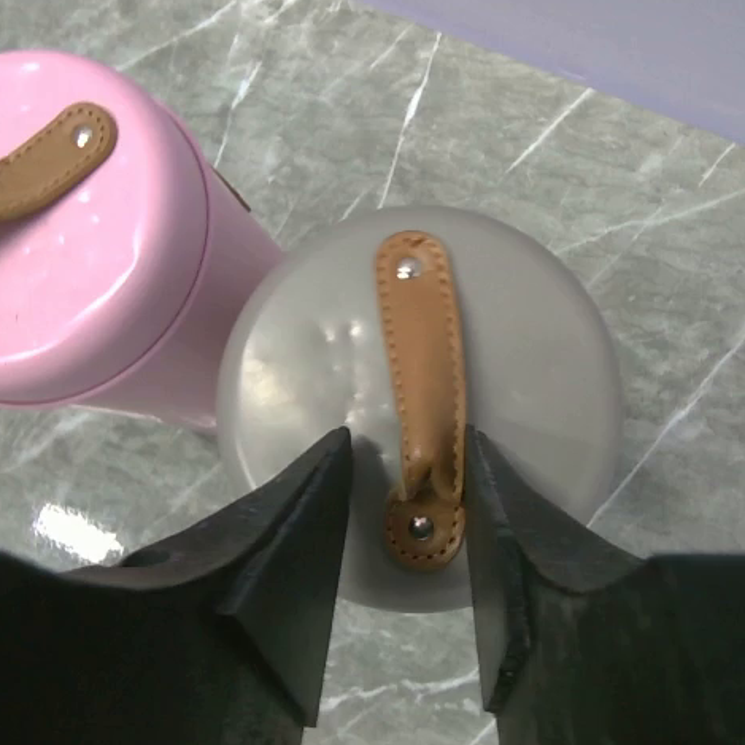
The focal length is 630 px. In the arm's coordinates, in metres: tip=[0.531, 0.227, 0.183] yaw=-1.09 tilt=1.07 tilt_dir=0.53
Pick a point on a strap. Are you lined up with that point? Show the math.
Strap: pixel (424, 372)
Going straight down, the gripper lands at: (404, 445)
Error right in the image ≈ 0.007 m
Error up in the image ≈ 0.017 m
Image right, in the arm's axes = (cos(yaw), sin(yaw)) = (cos(-1.09), sin(-1.09)) = (0.462, -0.887)
Image up, in the arm's axes = (-sin(yaw), cos(yaw)) = (0.887, 0.462)
Move = error right × image right + error up × image up = 0.007 × (0.462, -0.887) + 0.017 × (0.887, 0.462) = (0.018, 0.002) m
Target = tip + move = (0.531, 0.227) + (0.018, 0.002) = (0.549, 0.229) m
Distance to move = √(0.018² + 0.002²) = 0.018 m
Lined up (within 0.02 m)? 0.018 < 0.02, so yes
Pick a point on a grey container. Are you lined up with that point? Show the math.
Grey container: pixel (542, 356)
Going straight down, the gripper lands at: (404, 445)
Error right in the image ≈ 0.034 m
Error up in the image ≈ 0.022 m
Image right, in the arm's axes = (cos(yaw), sin(yaw)) = (cos(-1.09), sin(-1.09)) = (0.462, -0.887)
Image up, in the arm's axes = (-sin(yaw), cos(yaw)) = (0.887, 0.462)
Move = error right × image right + error up × image up = 0.034 × (0.462, -0.887) + 0.022 × (0.887, 0.462) = (0.035, -0.020) m
Target = tip + move = (0.531, 0.227) + (0.035, -0.020) = (0.566, 0.207) m
Distance to move = √(0.035² + (-0.020)²) = 0.040 m
Lined up (within 0.02 m)? 0.040 ≥ 0.02, so no
